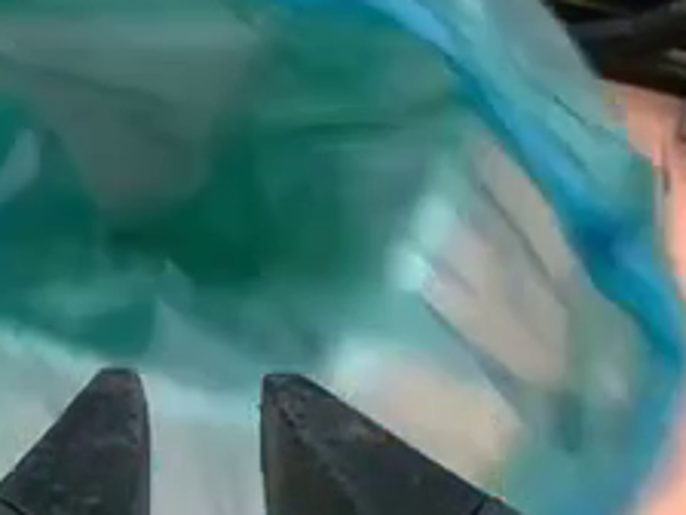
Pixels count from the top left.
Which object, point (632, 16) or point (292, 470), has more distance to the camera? point (632, 16)
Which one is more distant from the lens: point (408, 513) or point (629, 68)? point (629, 68)
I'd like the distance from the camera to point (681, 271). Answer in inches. 26.3
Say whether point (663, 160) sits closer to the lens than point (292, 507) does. no
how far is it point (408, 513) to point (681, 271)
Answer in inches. 24.6
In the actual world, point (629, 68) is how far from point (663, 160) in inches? 3.0
